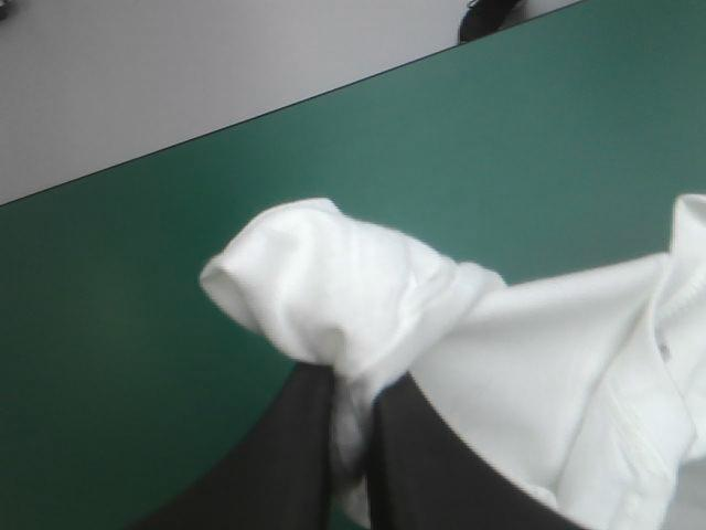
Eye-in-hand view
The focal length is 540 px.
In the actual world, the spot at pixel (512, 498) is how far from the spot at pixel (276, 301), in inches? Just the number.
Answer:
2.3
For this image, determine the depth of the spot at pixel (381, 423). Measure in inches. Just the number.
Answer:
3.4
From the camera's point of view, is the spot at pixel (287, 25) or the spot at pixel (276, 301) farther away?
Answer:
spot at pixel (287, 25)
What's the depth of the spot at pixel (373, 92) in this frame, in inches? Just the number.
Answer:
19.6
